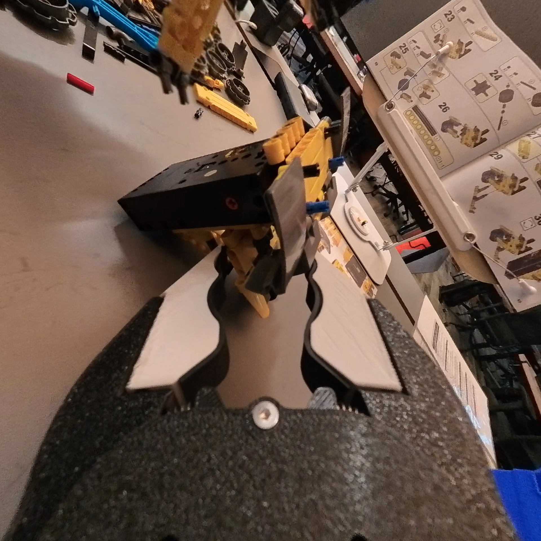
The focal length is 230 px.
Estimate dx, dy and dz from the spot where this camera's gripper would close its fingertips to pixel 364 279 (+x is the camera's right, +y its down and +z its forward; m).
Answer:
(0.153, 0.029, 0.218)

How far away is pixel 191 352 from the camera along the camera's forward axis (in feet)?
0.231

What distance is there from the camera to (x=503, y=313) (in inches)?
113.72

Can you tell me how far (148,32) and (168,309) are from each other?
0.340 metres

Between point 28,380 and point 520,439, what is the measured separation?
2120mm

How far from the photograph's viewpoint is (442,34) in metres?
0.277

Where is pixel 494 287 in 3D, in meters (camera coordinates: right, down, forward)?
(3.342, 0.250, 3.380)

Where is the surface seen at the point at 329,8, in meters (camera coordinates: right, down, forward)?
(0.028, -0.122, 0.105)

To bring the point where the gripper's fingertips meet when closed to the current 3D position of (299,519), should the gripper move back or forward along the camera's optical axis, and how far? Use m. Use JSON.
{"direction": "back", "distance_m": 0.114}

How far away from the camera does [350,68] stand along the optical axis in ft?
4.750

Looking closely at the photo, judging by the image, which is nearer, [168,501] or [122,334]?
[168,501]

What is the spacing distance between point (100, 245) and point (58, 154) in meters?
0.066

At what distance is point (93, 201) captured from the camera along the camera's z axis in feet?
0.483

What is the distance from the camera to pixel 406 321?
418 millimetres

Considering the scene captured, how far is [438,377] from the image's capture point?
6.4cm

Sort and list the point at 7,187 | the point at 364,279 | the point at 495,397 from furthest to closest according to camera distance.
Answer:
the point at 495,397 > the point at 364,279 > the point at 7,187

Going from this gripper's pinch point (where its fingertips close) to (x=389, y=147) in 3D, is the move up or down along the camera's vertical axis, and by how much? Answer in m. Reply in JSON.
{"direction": "up", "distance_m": 0.154}

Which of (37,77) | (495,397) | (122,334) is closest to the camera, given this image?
(122,334)

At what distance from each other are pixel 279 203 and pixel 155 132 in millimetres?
193

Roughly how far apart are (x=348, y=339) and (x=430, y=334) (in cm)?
51.5

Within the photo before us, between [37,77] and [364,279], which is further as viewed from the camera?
[364,279]

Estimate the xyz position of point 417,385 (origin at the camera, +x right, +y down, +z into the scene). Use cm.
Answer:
(4.0, 3.1, 6.2)

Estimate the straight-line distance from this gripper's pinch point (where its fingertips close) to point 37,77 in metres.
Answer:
0.198

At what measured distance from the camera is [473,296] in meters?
3.566

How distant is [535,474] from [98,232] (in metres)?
0.430

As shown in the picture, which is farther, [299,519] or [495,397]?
[495,397]

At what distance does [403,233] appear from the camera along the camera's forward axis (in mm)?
3801
